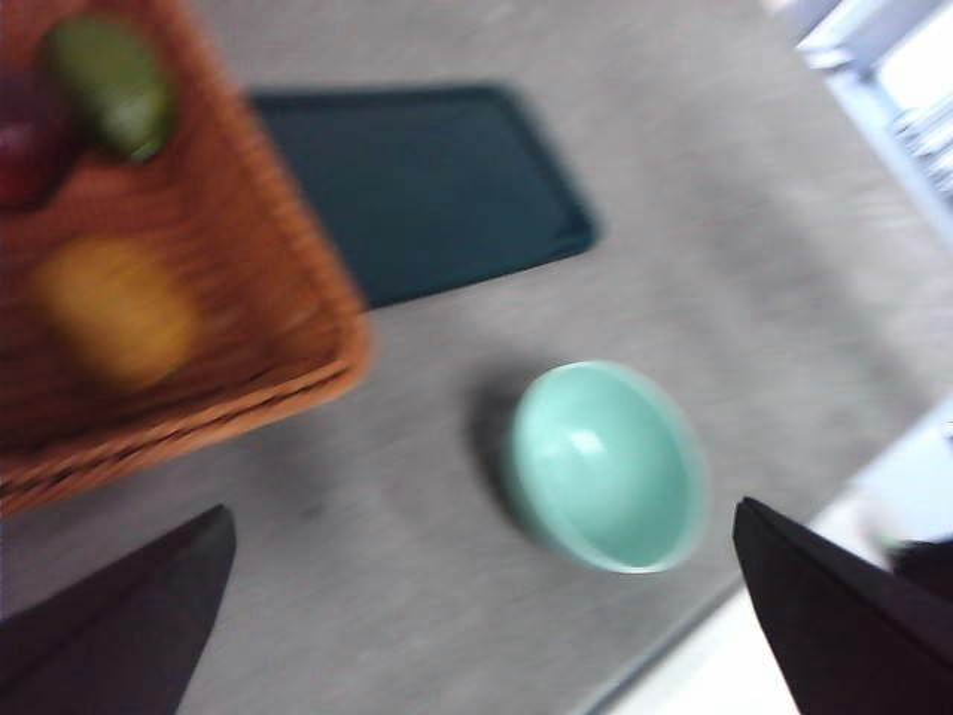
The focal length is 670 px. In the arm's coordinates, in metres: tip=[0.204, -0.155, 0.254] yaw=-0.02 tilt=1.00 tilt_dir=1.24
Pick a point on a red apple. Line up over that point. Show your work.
Red apple: at (40, 145)
Going straight down, the gripper lands at: (266, 682)
Offset right in the picture ≈ -0.144 m
Offset up in the picture ≈ 0.199 m
Picture right, in the arm's axes = (cos(yaw), sin(yaw)) = (cos(-0.02), sin(-0.02)) = (1.000, -0.020)
Picture up, in the arm's axes = (-sin(yaw), cos(yaw)) = (0.020, 1.000)
Move = offset right * picture right + offset up * picture up = -0.144 * (1.000, -0.020) + 0.199 * (0.020, 1.000) = (-0.140, 0.202) m
New position = tip + move = (0.204, -0.155) + (-0.140, 0.202) = (0.064, 0.047) m
Distance to move = sqrt((-0.140)^2 + 0.202^2) = 0.246 m
Lined up to begin with (within 0.02 m)? 0.246 >= 0.02, so no
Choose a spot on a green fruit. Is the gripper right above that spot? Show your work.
Green fruit: at (104, 66)
Going straight down, the gripper lands at: (266, 682)
Offset right in the picture ≈ -0.133 m
Offset up in the picture ≈ 0.253 m
Picture right, in the arm's axes = (cos(yaw), sin(yaw)) = (cos(-0.02), sin(-0.02)) = (1.000, -0.020)
Picture up, in the arm's axes = (-sin(yaw), cos(yaw)) = (0.020, 1.000)
Move = offset right * picture right + offset up * picture up = -0.133 * (1.000, -0.020) + 0.253 * (0.020, 1.000) = (-0.128, 0.256) m
New position = tip + move = (0.204, -0.155) + (-0.128, 0.256) = (0.076, 0.101) m
Distance to move = sqrt((-0.128)^2 + 0.256^2) = 0.286 m
Lined up (within 0.02 m)? 0.286 >= 0.02, so no
